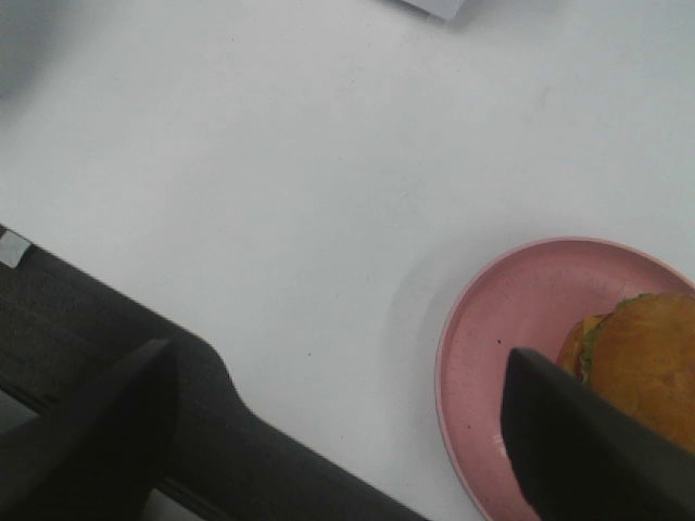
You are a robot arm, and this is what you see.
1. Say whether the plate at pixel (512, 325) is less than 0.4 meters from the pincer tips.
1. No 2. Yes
2.
